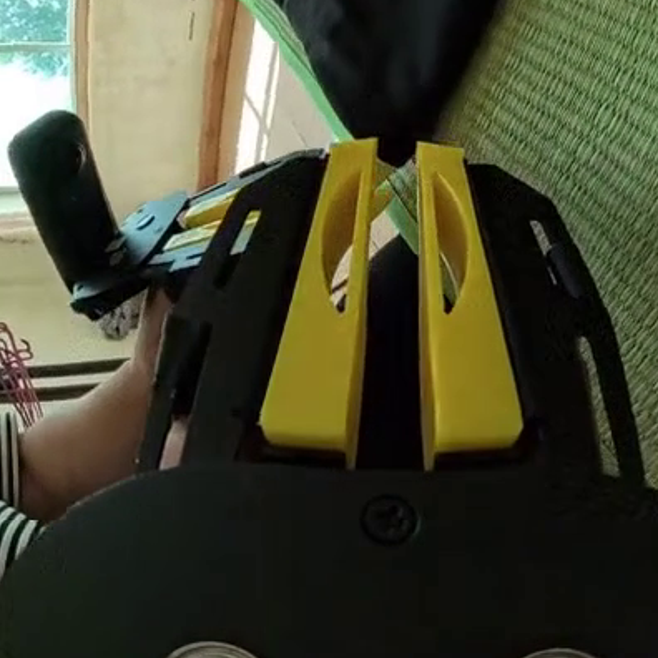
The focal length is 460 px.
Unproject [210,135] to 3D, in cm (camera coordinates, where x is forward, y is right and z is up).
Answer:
(270.3, -77.7, 116.2)

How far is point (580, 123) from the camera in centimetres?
12.2

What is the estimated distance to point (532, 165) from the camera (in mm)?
142

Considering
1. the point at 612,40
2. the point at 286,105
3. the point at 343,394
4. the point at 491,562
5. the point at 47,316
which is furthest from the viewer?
the point at 47,316

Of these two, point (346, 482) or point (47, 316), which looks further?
point (47, 316)

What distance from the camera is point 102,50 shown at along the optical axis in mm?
2056

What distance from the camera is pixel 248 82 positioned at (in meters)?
2.031

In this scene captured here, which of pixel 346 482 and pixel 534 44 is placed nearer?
pixel 346 482

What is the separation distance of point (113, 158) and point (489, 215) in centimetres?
304.1

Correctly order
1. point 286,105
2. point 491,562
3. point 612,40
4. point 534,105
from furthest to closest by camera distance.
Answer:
point 286,105, point 534,105, point 612,40, point 491,562

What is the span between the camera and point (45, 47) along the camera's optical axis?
6.576 ft

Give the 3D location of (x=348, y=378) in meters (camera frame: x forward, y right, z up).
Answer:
(0.073, 0.003, -0.008)

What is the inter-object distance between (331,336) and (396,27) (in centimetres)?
16.2

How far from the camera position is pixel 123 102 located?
2348 millimetres

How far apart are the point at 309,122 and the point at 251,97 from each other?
28.61 inches

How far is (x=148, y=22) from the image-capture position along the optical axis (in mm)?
2020

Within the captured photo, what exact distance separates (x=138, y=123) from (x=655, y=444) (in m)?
2.940

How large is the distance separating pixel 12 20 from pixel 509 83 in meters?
2.851

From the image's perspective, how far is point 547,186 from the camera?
0.458 feet

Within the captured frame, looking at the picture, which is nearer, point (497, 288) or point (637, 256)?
point (497, 288)

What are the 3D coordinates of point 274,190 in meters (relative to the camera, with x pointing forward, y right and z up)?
(0.097, -0.012, 0.029)

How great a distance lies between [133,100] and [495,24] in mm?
2782

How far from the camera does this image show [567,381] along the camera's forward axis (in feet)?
0.223
